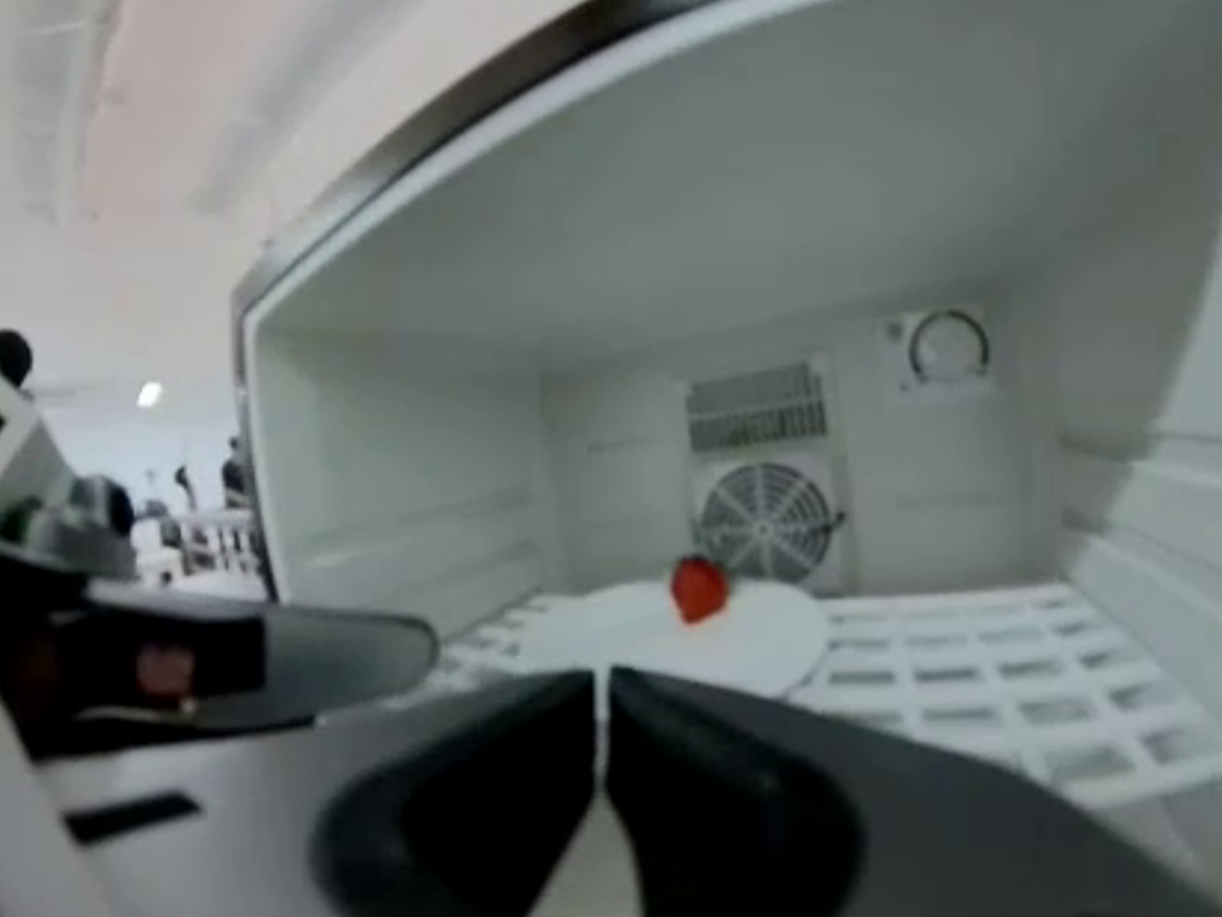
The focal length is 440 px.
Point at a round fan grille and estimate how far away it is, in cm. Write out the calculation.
Location: (769, 520)
Opposite edges: (702, 512), (831, 528)
Size in pixels = sqrt((831 - 702)**2 + (528 - 512)**2) = 130 px
True size ~ 8.0 cm
Depth = focal length * true size / size in pixels = 440 * 8.0 / 130 = 27.1 cm
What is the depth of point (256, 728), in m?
0.089
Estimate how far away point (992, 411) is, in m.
0.198
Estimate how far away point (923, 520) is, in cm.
22.1
